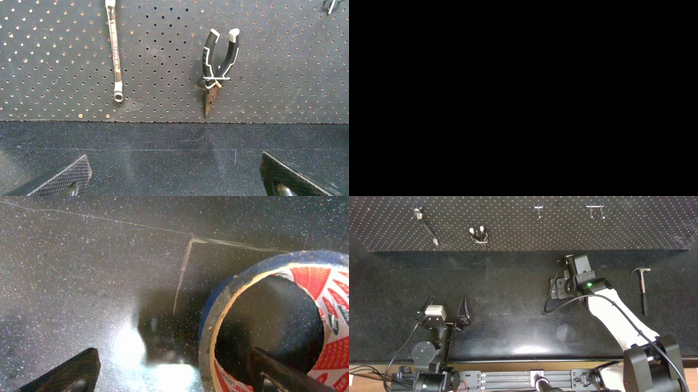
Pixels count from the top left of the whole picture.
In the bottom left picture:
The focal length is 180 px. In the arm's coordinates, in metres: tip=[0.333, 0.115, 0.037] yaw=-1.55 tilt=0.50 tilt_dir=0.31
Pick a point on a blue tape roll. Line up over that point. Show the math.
Blue tape roll: pixel (218, 312)
Where the gripper would land: (180, 336)
Error right in the image: about 0.021 m
Error up in the image: about 0.026 m
Image right, in the arm's axes = (cos(yaw), sin(yaw)) = (cos(-1.55), sin(-1.55)) = (0.021, -1.000)
Image up, in the arm's axes = (-sin(yaw), cos(yaw)) = (1.000, 0.021)
Move = error right * image right + error up * image up = 0.021 * (0.021, -1.000) + 0.026 * (1.000, 0.021) = (0.026, -0.020) m
Target = tip + move = (0.333, 0.115) + (0.026, -0.020) = (0.359, 0.095) m
Length of the move = sqrt(0.026^2 + (-0.020)^2) = 0.033 m
Lined up already (within 0.02 m)? 0.033 >= 0.02, so no
